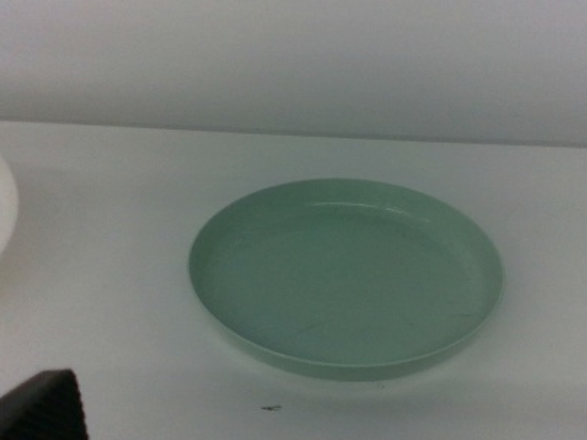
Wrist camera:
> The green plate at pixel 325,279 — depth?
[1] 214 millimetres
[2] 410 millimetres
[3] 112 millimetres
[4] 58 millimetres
2
